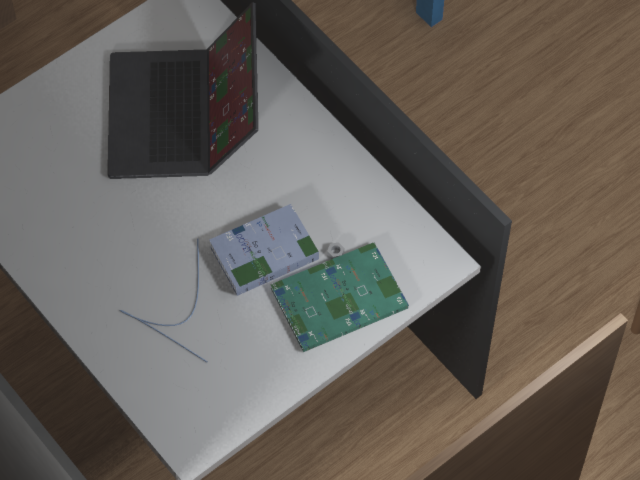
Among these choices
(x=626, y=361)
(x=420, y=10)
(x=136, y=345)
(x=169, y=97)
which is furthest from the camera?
(x=420, y=10)

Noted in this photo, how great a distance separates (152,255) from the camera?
4.045 metres

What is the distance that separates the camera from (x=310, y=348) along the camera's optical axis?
3.931m

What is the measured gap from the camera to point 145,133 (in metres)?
4.182

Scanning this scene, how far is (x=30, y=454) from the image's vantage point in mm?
3753

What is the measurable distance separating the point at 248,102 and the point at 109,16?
131.1 cm

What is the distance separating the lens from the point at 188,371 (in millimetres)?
3911

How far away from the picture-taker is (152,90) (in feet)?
13.902

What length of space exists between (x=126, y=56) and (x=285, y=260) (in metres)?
0.647

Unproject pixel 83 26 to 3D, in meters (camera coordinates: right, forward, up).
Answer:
(-0.649, 5.222, 0.586)

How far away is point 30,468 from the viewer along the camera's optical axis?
3.875 meters

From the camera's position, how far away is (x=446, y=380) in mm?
4695

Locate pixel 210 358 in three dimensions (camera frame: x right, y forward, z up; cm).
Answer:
(-22.6, 392.5, -24.4)

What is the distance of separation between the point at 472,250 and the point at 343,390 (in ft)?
2.294

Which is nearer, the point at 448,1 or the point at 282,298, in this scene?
the point at 282,298

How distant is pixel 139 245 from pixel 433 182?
64.5cm

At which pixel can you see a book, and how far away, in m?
[264,249], 4.015 m

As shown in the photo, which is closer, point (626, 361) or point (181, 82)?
point (181, 82)
